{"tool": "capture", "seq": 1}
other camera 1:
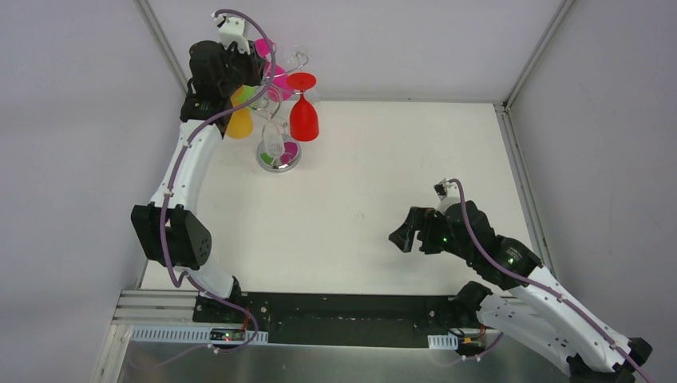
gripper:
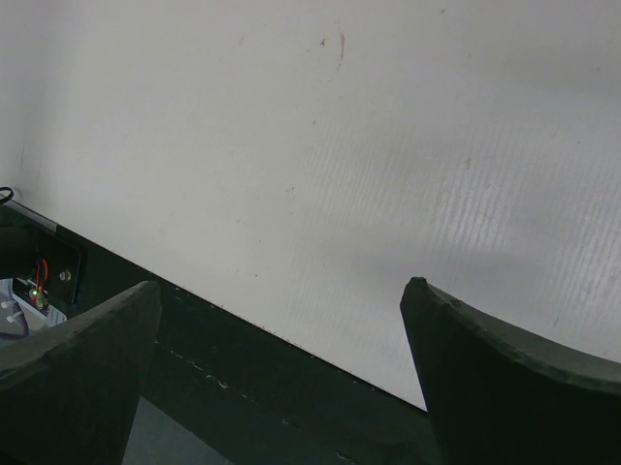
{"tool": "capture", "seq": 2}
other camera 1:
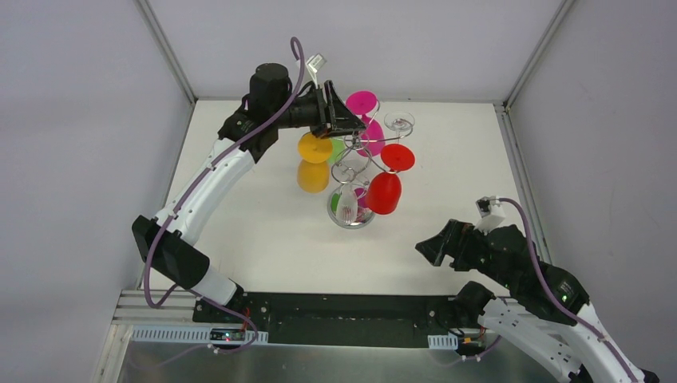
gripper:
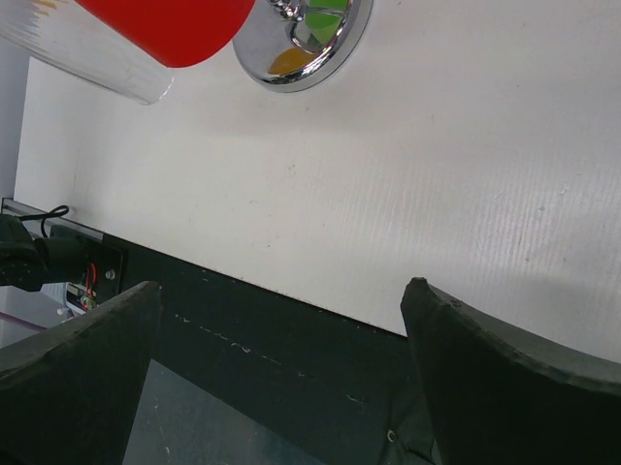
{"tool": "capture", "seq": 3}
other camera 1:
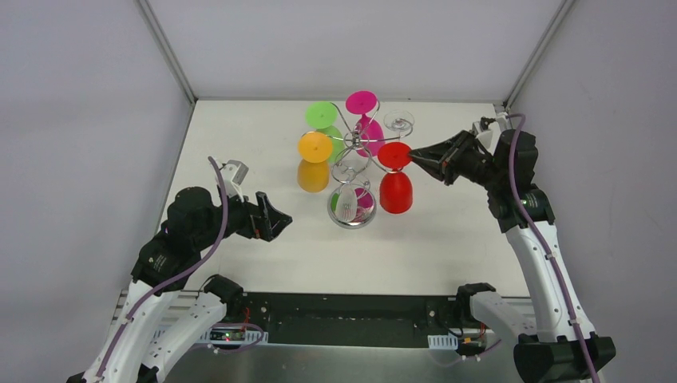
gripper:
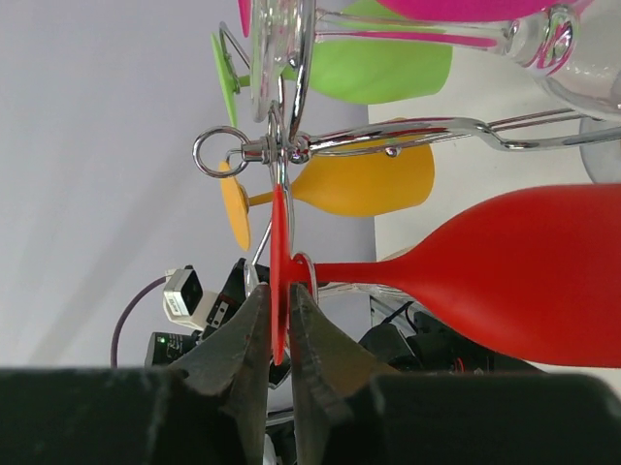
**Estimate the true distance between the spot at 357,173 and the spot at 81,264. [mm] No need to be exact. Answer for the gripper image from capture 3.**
Approximately 680 mm.

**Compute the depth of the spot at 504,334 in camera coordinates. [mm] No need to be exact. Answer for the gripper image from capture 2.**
The spot at 504,334 sits about 95 mm away.

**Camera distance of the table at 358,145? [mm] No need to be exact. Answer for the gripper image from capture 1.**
Somewhere near 309 mm.

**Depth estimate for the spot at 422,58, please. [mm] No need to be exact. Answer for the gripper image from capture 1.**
I'd estimate 287 mm.

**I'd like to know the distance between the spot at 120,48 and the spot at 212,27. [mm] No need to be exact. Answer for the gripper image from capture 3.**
Straight line: 177 mm.

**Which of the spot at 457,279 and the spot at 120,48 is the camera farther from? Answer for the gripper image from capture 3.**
The spot at 120,48 lies farther out.

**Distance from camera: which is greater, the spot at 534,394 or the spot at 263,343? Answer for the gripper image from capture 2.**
The spot at 263,343, I'd say.

